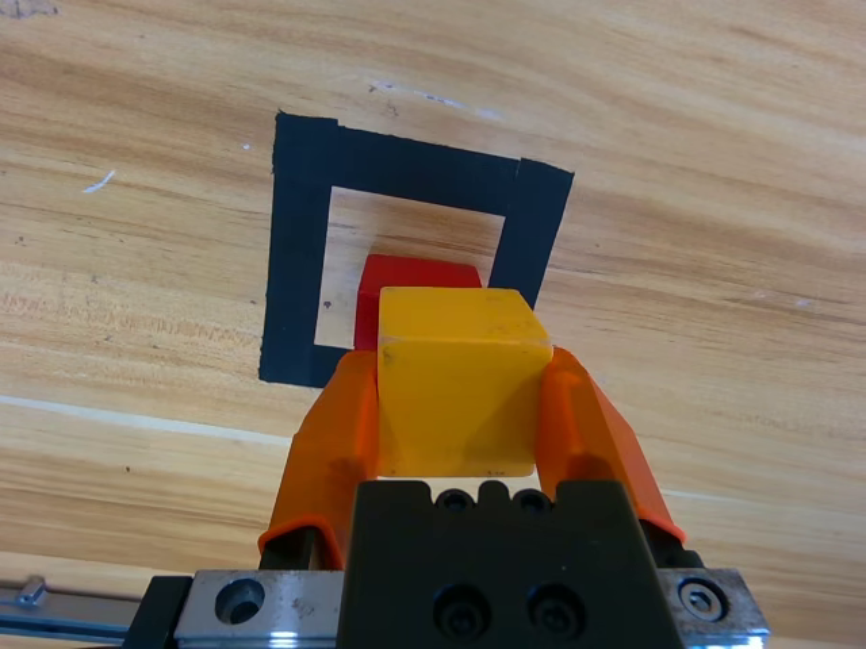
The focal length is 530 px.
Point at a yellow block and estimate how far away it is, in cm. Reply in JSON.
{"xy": [464, 352], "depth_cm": 12.4}
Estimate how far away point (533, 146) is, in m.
0.180
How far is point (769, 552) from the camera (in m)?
0.269
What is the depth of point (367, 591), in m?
0.065
